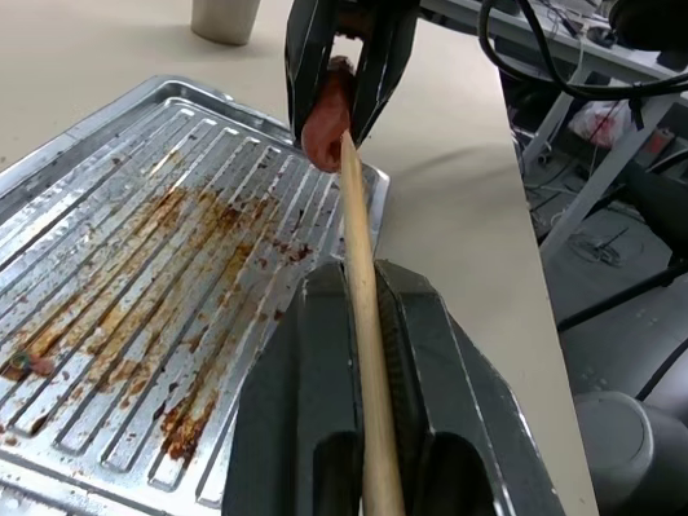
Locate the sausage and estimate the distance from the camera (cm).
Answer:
(327, 132), 17.5 cm

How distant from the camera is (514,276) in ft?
0.898

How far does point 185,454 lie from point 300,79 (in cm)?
12.8

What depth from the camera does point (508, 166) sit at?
385 millimetres

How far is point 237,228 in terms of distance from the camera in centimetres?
21.9

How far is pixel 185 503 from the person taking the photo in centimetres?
13.0

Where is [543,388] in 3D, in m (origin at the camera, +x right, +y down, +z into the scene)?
(0.084, 0.055, 0.218)

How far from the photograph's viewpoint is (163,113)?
26.9cm

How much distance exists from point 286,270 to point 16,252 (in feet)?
0.324

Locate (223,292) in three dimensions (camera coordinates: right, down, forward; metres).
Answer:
(-0.046, 0.013, 0.190)

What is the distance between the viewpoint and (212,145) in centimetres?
26.2

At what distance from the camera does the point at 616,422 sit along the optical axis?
368 millimetres

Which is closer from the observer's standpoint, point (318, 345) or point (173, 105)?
point (318, 345)

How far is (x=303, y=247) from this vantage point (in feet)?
0.735

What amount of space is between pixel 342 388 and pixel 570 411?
18.3cm

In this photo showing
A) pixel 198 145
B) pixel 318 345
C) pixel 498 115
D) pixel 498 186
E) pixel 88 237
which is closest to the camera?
pixel 318 345

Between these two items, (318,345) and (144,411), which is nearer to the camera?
(318,345)

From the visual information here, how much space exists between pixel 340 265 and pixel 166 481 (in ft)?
0.275
